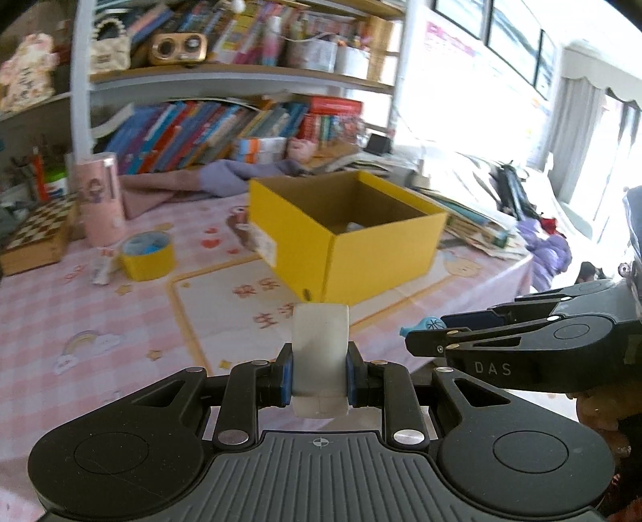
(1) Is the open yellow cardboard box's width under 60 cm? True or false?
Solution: True
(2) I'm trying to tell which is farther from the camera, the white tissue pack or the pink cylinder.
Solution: The pink cylinder
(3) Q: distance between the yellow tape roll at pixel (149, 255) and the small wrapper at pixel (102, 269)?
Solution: 8.4 cm
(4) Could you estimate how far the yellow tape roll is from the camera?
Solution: 38.0 cm
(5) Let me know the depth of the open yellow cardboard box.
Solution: 35.5 cm
